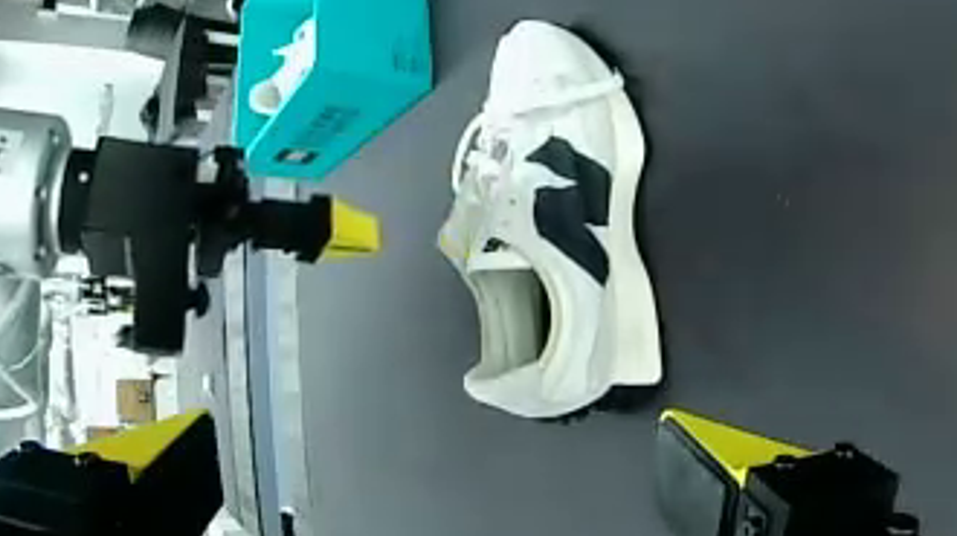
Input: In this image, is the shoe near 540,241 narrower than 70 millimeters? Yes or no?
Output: no
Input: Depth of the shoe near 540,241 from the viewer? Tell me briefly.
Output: Estimated at 363 millimeters.
